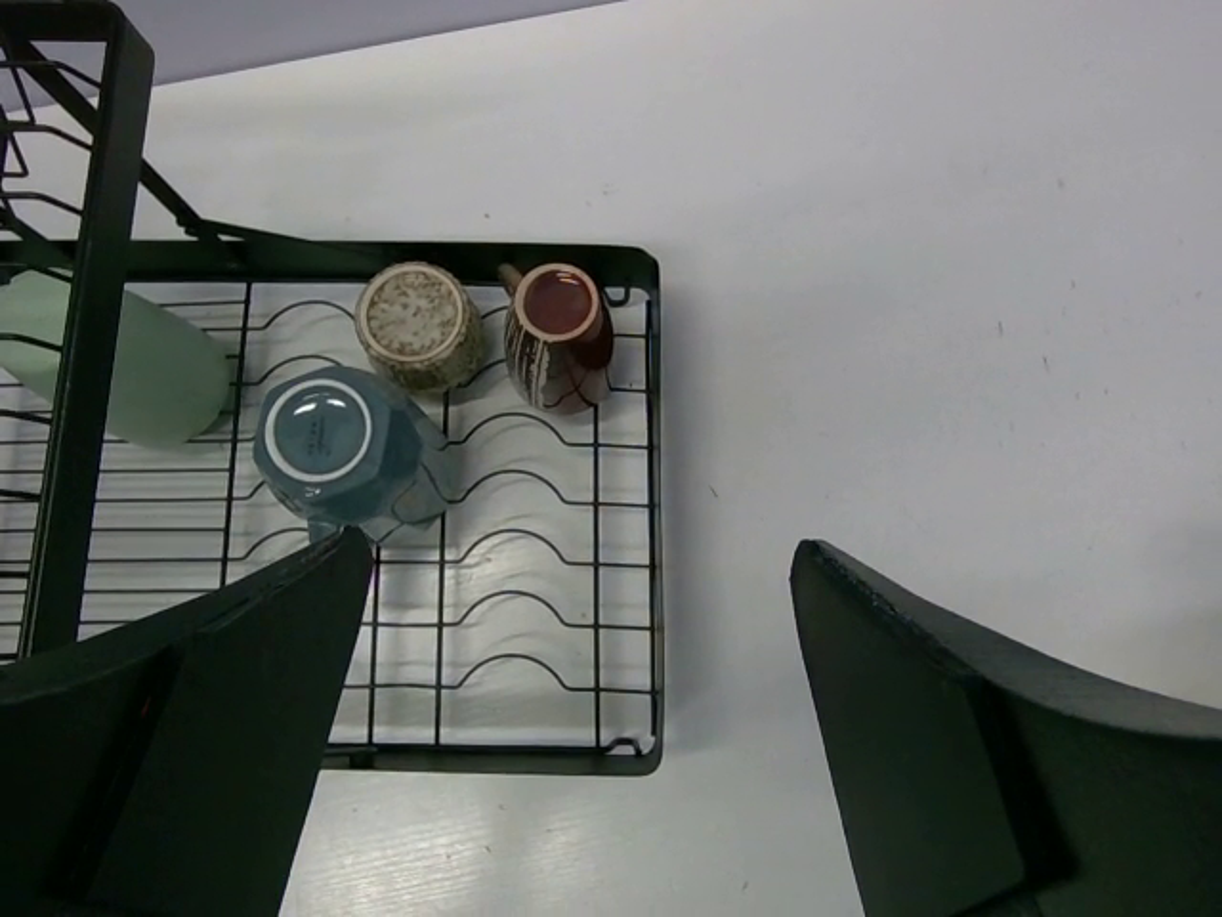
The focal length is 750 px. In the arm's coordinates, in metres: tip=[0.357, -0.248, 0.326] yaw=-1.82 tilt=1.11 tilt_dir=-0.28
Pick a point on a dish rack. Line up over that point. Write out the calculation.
Dish rack: at (653, 574)
Where the gripper would land: (571, 608)
Offset right in the picture ≈ 0.050 m
Offset up in the picture ≈ 0.021 m
Picture right, in the arm's axes = (cos(yaw), sin(yaw)) = (cos(-1.82), sin(-1.82)) = (-0.247, -0.969)
Picture up, in the arm's axes = (-sin(yaw), cos(yaw)) = (0.969, -0.247)
Move = offset right × picture right + offset up × picture up = 0.050 × (-0.247, -0.969) + 0.021 × (0.969, -0.247) = (0.008, -0.054) m
Target = tip + move = (0.357, -0.248) + (0.008, -0.054) = (0.365, -0.302) m
Length of the move = √(0.008² + (-0.054)²) = 0.055 m
Lined up to begin with (within 0.02 m)? 0.055 ≥ 0.02, so no
